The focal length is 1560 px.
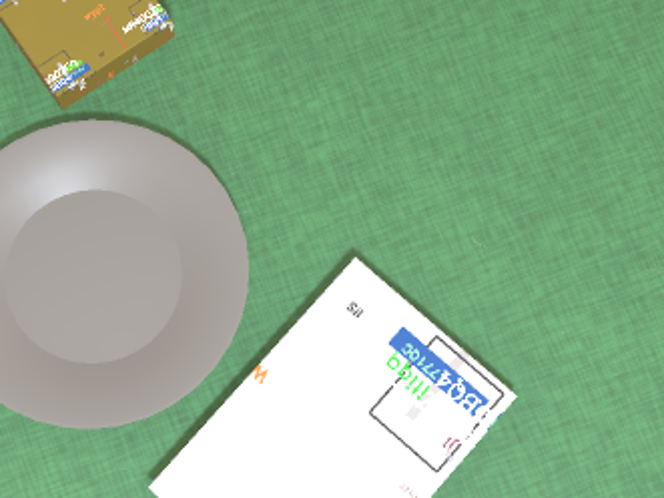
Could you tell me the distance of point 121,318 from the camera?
95.6 cm

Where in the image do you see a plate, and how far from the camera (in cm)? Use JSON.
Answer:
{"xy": [91, 274], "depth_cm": 96.2}

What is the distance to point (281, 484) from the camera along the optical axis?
92.1 cm

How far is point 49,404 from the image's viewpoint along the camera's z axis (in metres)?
0.93

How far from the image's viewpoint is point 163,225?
0.97 m

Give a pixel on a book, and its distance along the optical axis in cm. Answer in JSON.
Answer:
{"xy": [332, 444], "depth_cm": 92.8}

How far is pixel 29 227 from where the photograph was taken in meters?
0.97

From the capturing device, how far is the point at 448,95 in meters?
1.00

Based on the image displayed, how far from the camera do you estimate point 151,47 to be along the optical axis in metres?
0.99

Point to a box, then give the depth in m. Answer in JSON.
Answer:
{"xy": [83, 19], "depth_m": 0.972}

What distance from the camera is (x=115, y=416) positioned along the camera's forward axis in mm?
930
